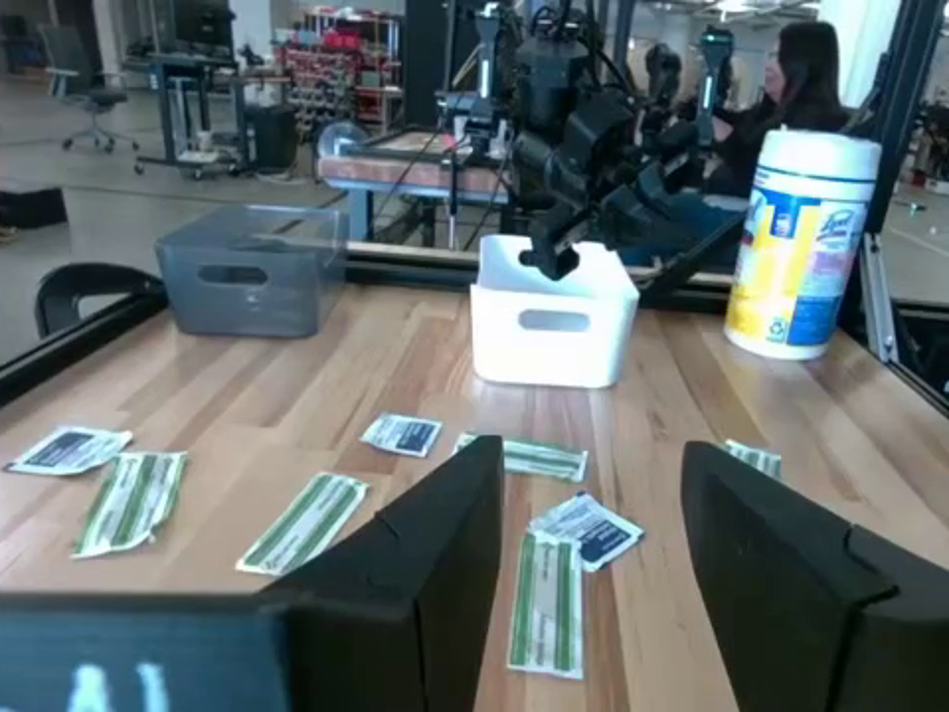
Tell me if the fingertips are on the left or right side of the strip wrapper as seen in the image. Right
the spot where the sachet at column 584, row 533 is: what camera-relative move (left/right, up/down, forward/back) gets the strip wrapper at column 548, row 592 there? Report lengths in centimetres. 2.1 centimeters right, 1.8 centimeters up, 4.6 centimeters forward
